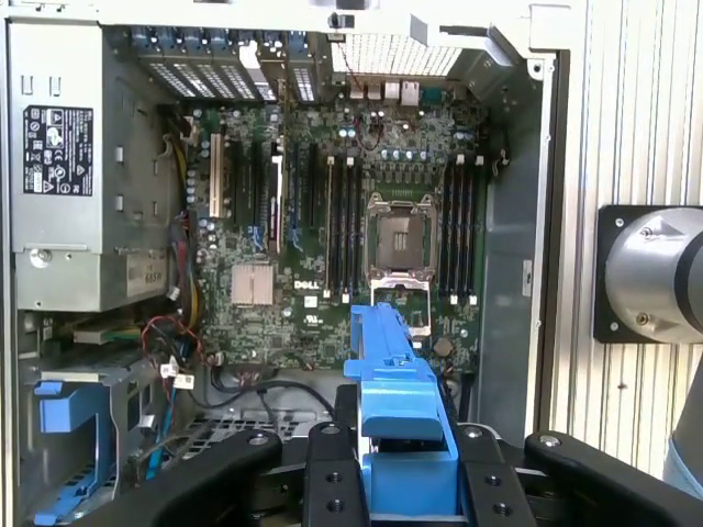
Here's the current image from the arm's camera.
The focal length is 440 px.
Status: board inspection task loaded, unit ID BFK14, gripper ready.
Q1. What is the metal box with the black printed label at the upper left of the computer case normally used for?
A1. It is a power supply, used to provide electrical power to the computer's parts.

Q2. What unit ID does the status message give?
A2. BFK14

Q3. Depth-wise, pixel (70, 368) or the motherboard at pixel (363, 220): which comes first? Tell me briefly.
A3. Pretty sure it's pixel (70, 368).

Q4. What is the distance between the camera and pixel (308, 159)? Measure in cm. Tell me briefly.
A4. I'd say 46.5cm.

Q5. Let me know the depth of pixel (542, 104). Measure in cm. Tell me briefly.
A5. 33.0cm from the camera.

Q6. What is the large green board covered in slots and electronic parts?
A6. A computer motherboard

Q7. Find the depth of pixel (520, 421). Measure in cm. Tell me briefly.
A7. The depth is 34.9cm.

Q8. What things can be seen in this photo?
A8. Open computer case, motherboard, power supply, memory slots, CPU socket, cables, blue plastic parts, black gripper

